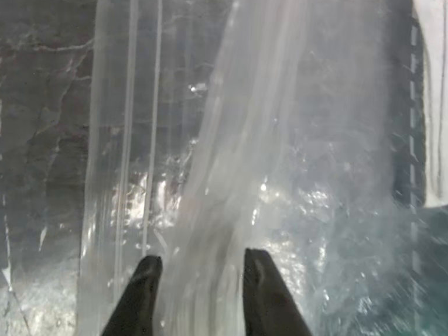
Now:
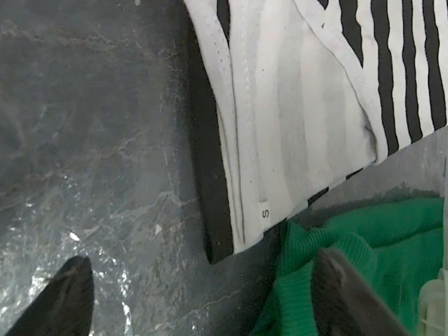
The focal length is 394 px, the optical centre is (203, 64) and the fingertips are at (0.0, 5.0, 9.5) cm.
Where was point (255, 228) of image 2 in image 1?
out of view
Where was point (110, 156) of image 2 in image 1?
[312, 85]
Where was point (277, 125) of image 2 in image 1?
out of view
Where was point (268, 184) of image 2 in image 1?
out of view
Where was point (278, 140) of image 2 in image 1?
out of view
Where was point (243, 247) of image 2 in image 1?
[437, 202]
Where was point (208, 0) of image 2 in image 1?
out of view
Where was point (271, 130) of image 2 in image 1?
out of view
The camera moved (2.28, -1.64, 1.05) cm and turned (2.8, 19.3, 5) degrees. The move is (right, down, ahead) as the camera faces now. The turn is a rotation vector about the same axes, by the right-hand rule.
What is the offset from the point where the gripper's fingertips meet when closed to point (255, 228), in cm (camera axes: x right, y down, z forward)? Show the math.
Same point in image 1: out of view, so can't triangulate
Depth by eye ≈ 16.2 cm
Right of the camera ≈ 2.1 cm
Down from the camera ≈ 6.3 cm
Offset = (right, down, depth) − fingertips = (2.1, 6.3, 16.2) − (0.0, 5.0, 9.5) = (2.1, 1.3, 6.7) cm
If I closed now, would that point be between the fingertips? no
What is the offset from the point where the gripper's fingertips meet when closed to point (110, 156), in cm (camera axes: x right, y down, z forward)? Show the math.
Same point in image 1: (312, 85)
Lens distortion: small
Without the rotation = (312, 85) rotated by (-2.8, -19.3, -5) degrees = (179, 100)
Shift in x = 179 − 110 = 69 px
Pixels from centre = 179 − 203 = -24 px
Depth = (focal length × move right − pixels from centre × move ahead) ÷ shift = (394 × 2.28 − (-24) × 1.05) ÷ 69 = (898.32 − (-25.2)) ÷ 69 = 923.52 ÷ 69 = 13.4 cm
Right of the camera ≈ -3.2 cm
Down from the camera ≈ 2.9 cm
Offset = (right, down, depth) − fingertips = (-3.2, 2.9, 13.4) − (0.0, 5.0, 9.5) = (-3.2, -2.1, 3.9) cm
If I closed now, would that point be between the fingertips? no
